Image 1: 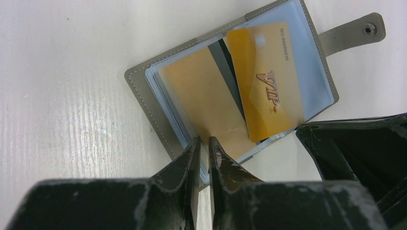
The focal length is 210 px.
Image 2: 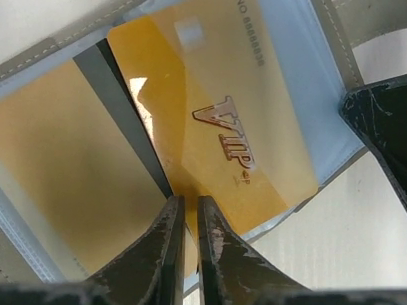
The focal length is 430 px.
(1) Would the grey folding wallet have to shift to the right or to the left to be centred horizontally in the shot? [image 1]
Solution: left
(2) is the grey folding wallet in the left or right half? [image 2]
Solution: right
